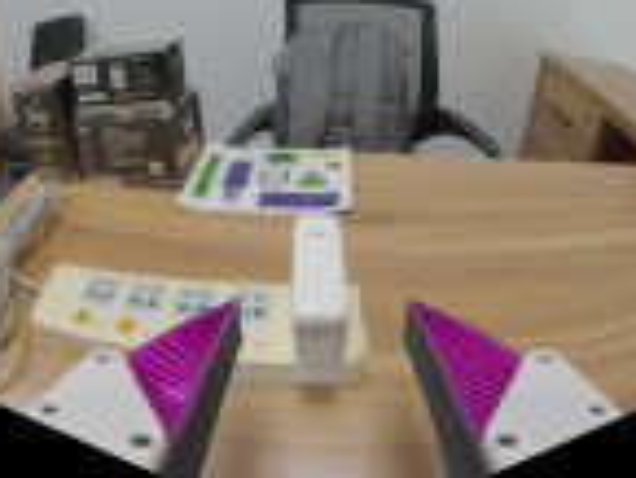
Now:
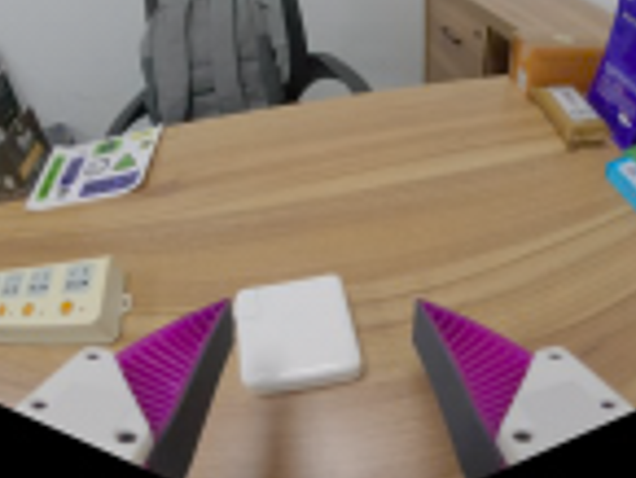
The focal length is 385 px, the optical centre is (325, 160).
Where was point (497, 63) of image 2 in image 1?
[603, 151]
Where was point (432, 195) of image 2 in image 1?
[612, 260]
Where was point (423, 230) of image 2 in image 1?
[613, 287]
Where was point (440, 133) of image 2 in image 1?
[606, 209]
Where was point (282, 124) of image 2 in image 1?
[476, 176]
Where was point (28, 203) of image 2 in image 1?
[180, 198]
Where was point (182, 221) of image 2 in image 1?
[406, 255]
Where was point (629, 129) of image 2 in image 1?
out of view
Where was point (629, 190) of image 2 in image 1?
out of view
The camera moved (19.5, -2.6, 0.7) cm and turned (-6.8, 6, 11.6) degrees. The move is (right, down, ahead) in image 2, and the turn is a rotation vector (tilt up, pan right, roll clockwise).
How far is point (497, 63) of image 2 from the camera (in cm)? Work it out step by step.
Same point in image 1: (603, 151)
Lens distortion: too large to triangulate
Estimated depth ≈ 89.2 cm
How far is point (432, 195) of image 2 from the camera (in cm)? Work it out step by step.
Same point in image 1: (612, 260)
Lens distortion: too large to triangulate
Estimated depth ≈ 36.0 cm
